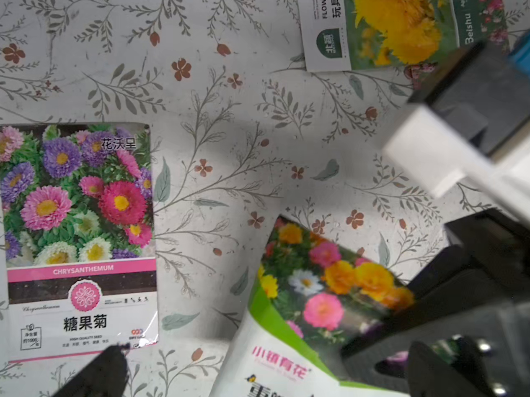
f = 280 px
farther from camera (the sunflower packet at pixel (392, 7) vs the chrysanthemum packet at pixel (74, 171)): The sunflower packet.
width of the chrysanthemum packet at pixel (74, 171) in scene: 11 centimetres.
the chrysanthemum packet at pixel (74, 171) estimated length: 17 centimetres.
